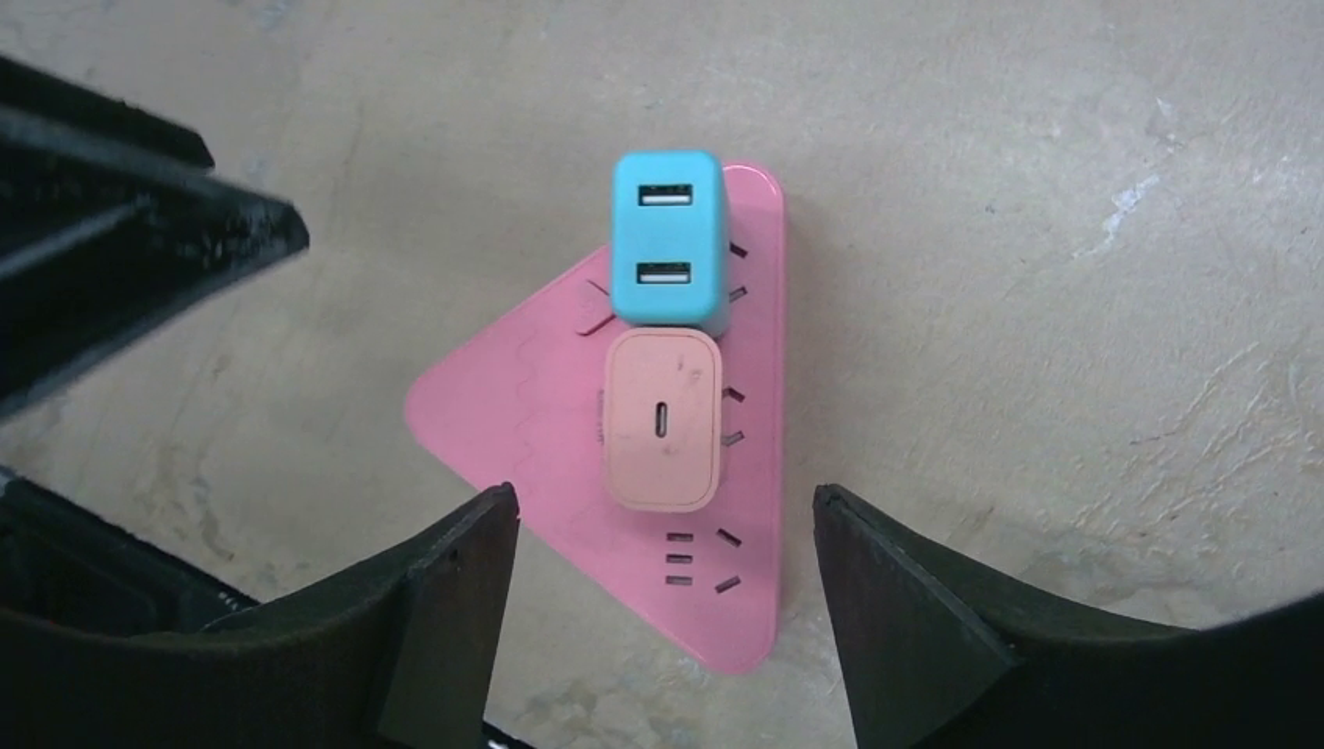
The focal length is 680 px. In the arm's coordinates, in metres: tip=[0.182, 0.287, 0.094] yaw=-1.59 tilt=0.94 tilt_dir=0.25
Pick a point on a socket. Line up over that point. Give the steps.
Socket: at (517, 423)
Spot straight below the gripper: (676, 501)
Offset right in the picture ~ -0.060 m
Offset up in the picture ~ 0.019 m
Picture right, in the arm's axes = (cos(yaw), sin(yaw)) = (cos(-1.59), sin(-1.59)) = (-0.019, -1.000)
Picture up, in the arm's axes = (-sin(yaw), cos(yaw)) = (1.000, -0.019)
Move = offset right * picture right + offset up * picture up = -0.060 * (-0.019, -1.000) + 0.019 * (1.000, -0.019) = (0.020, 0.060) m
Goal = tip + move = (0.182, 0.287) + (0.020, 0.060) = (0.202, 0.347) m
Distance to move = sqrt(0.020**2 + 0.060**2) = 0.063 m
Lined up before the move (within 0.02 m)? 0.063 >= 0.02, so no
